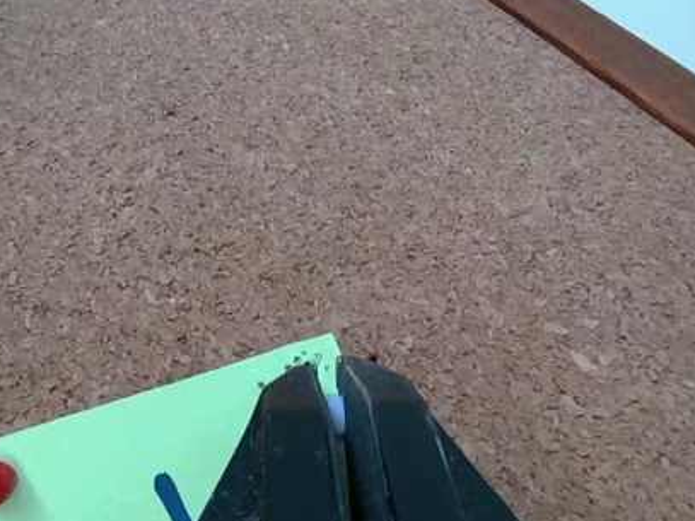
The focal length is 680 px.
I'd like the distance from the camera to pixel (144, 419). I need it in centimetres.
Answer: 10.6 centimetres
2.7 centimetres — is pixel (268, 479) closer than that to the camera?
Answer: no
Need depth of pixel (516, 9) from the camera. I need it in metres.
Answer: 0.191 metres
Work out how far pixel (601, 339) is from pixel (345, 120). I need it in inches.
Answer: 2.9 inches
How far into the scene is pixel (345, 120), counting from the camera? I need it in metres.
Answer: 0.158 metres
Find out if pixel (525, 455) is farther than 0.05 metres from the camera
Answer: yes
